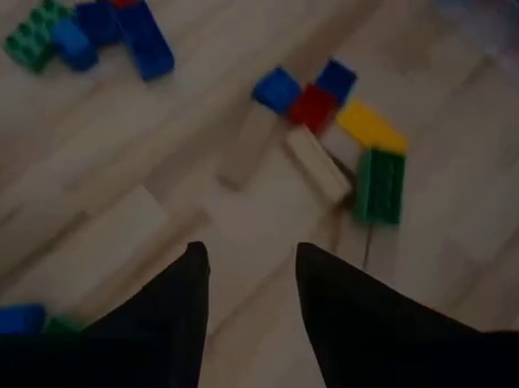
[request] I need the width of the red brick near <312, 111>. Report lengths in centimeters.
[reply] 3.6
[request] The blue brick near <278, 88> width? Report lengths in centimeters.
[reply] 3.6
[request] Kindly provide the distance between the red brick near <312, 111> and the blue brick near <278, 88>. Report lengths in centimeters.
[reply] 3.7
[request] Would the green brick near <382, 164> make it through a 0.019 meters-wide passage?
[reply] No
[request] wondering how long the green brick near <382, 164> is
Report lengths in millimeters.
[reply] 61
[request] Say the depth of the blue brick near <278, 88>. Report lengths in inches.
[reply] 12.6
